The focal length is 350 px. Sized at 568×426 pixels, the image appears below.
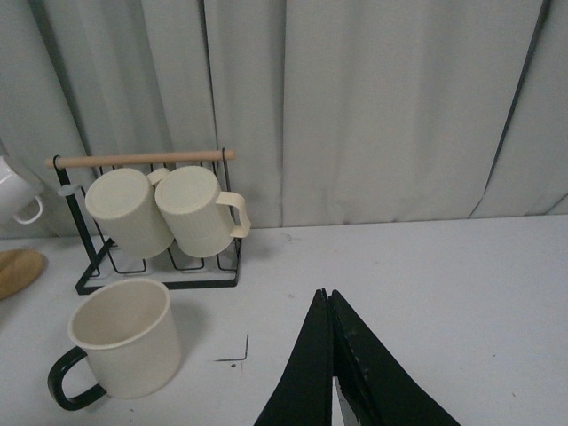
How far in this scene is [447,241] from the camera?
582mm

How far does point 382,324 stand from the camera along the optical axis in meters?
0.434

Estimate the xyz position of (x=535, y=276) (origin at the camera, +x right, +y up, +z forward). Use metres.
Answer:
(0.360, -0.085, 0.502)

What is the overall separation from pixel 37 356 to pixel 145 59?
0.383 metres

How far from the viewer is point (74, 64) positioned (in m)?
0.467

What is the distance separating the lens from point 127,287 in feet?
1.229

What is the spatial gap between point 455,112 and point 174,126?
1.318ft

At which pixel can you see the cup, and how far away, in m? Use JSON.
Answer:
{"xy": [125, 342], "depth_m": 0.308}

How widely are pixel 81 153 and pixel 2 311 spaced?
239 mm

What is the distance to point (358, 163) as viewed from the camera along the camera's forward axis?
1.809 feet

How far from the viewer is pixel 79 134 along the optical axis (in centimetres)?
51.3

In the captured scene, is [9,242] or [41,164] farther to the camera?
[9,242]

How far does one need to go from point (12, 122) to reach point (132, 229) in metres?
0.261

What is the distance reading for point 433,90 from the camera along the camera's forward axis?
491 mm

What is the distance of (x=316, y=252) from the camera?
0.562m

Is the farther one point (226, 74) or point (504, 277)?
point (504, 277)

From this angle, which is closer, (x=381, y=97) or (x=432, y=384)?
(x=432, y=384)

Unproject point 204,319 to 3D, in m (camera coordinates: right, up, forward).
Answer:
(-0.101, -0.129, 0.446)
